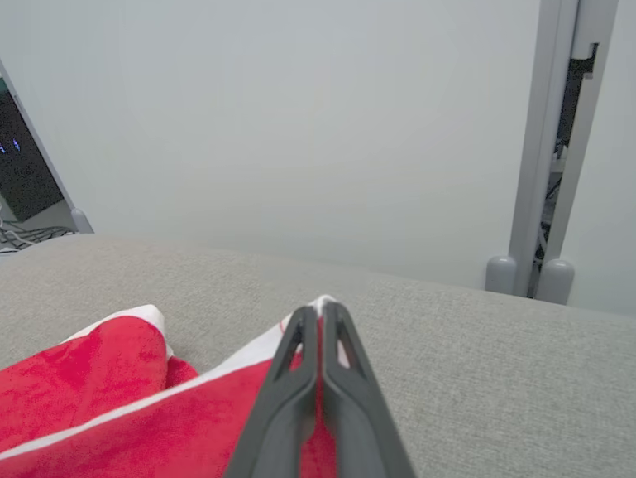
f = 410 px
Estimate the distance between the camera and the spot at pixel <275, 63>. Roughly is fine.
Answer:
Its depth is about 55cm.
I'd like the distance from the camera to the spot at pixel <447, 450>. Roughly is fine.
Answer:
21cm from the camera.
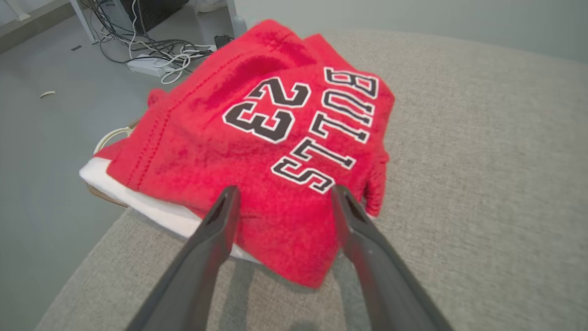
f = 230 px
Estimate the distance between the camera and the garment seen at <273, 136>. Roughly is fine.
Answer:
Its depth is about 10cm.
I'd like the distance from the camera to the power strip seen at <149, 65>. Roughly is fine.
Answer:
99cm from the camera.
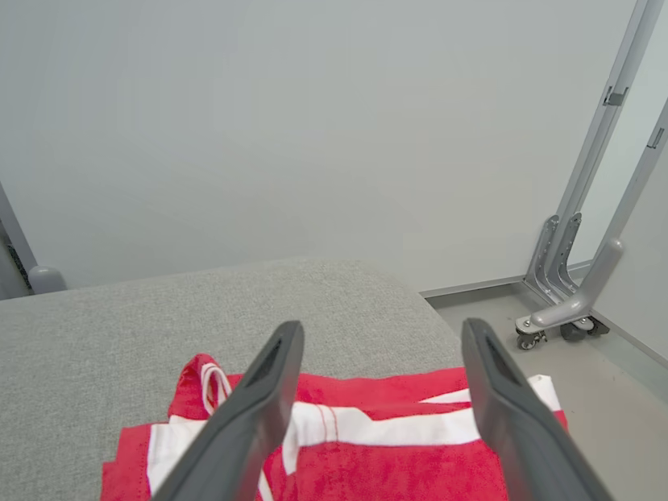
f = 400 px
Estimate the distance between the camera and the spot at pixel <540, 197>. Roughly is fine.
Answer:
Its depth is about 77cm.
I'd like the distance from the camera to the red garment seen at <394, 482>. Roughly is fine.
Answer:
18cm from the camera.
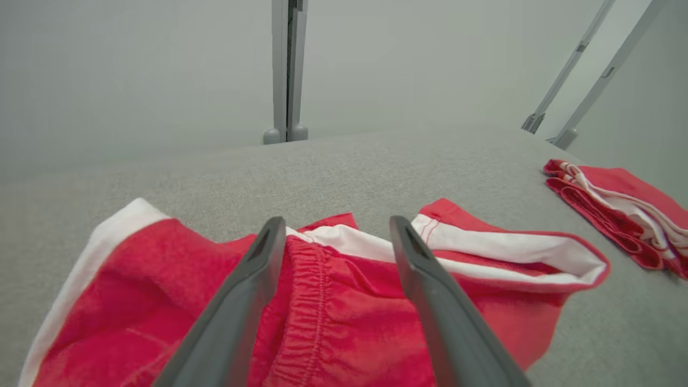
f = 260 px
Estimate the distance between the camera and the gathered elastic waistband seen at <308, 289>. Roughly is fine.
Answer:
Its depth is about 13cm.
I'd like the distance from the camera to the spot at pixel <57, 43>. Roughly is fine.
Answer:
33cm from the camera.
